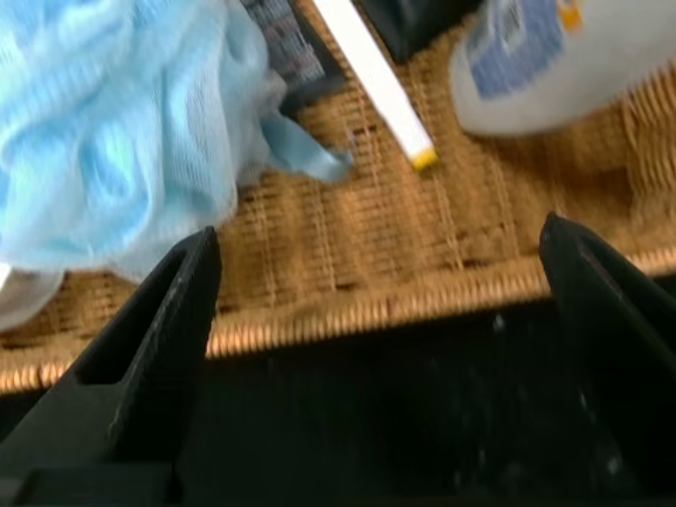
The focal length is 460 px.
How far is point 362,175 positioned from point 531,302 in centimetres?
10.6

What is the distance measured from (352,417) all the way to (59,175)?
0.170 m

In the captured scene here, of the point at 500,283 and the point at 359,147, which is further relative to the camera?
the point at 359,147

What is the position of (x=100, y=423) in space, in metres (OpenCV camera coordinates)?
(-0.035, 0.025, 0.067)

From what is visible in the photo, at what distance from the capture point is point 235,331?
0.546 ft

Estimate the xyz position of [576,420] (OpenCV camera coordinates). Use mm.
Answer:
(120, 84, 226)

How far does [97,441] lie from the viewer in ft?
0.211

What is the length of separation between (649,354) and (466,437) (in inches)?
6.54

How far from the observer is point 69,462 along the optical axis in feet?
0.202

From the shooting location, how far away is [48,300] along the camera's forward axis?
8.80 inches

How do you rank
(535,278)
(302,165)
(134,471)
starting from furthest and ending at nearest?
(302,165)
(535,278)
(134,471)

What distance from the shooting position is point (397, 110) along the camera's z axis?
220 millimetres

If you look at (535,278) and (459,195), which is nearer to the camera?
(535,278)

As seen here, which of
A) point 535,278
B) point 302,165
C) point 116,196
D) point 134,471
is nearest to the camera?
point 134,471

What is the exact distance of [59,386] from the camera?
7.3 centimetres

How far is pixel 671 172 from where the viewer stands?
0.187 metres

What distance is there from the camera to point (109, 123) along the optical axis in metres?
0.132

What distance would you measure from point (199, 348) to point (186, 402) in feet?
0.043

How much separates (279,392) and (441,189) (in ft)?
0.428

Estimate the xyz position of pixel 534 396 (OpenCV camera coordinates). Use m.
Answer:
(0.099, 0.072, 0.227)

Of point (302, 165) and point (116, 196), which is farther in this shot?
point (302, 165)

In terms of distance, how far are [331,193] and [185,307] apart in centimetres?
13.8

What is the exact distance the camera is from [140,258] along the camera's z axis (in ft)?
0.545
